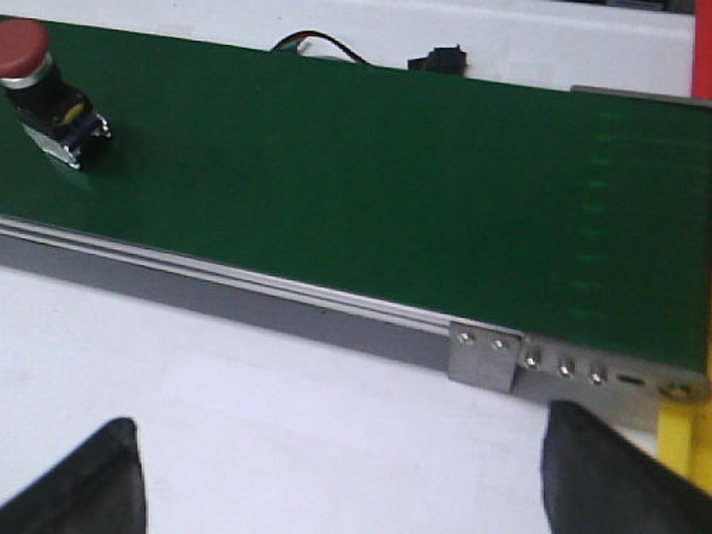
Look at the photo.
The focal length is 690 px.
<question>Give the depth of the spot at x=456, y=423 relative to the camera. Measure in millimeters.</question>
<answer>370mm</answer>
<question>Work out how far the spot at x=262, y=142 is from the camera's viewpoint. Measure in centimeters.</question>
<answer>39.0cm</answer>
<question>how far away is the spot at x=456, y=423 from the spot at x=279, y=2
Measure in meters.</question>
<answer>0.368m</answer>
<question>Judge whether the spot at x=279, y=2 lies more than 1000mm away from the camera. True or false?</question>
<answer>false</answer>
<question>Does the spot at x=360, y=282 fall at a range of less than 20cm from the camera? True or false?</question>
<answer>false</answer>
